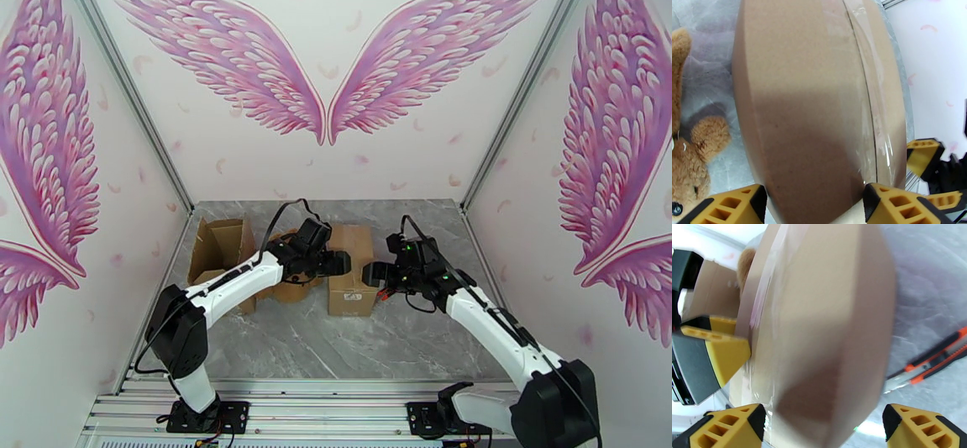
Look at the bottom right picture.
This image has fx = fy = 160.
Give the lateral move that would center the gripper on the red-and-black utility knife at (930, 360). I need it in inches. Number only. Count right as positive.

5.6

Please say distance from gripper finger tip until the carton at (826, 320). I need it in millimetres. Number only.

58

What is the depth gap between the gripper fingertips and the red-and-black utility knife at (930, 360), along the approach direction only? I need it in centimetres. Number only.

7.8

